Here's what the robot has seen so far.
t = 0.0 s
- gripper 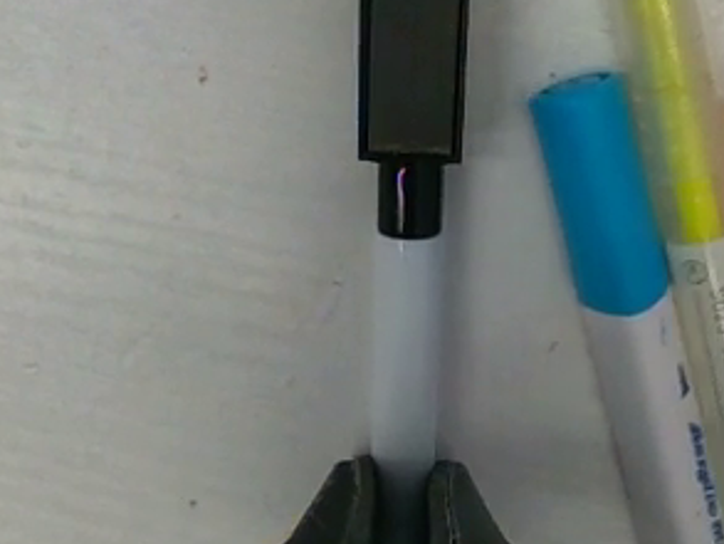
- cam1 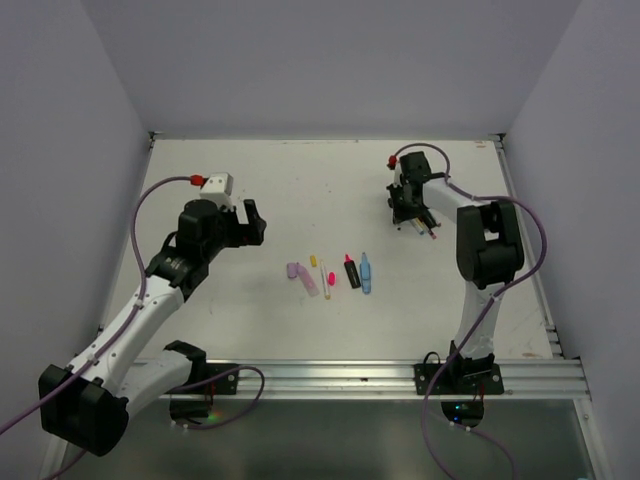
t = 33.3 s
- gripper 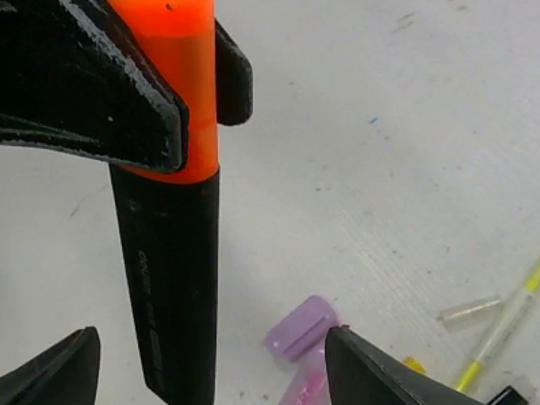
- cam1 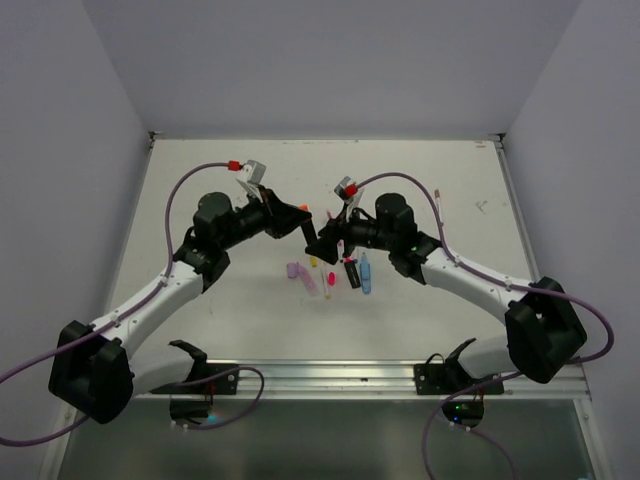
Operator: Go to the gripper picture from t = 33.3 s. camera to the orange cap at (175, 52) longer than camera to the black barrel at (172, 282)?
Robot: no
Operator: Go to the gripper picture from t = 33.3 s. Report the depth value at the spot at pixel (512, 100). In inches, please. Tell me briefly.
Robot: 14.3 in.
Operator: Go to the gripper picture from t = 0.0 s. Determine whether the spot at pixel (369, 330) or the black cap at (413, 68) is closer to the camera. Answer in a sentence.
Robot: It looks like the black cap at (413, 68) is nearer.
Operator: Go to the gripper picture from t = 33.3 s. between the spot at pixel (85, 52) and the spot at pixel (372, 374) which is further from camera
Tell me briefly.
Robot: the spot at pixel (372, 374)
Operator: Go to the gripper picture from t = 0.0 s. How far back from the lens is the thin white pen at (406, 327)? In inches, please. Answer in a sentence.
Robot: The thin white pen at (406, 327) sits about 5.3 in away.
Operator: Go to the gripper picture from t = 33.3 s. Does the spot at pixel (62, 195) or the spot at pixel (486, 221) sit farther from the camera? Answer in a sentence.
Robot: The spot at pixel (62, 195) is the farther one.
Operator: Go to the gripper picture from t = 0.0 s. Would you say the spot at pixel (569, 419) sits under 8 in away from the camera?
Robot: yes
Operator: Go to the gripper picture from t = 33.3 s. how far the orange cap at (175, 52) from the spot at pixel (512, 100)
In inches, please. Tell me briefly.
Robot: Around 13.0 in.
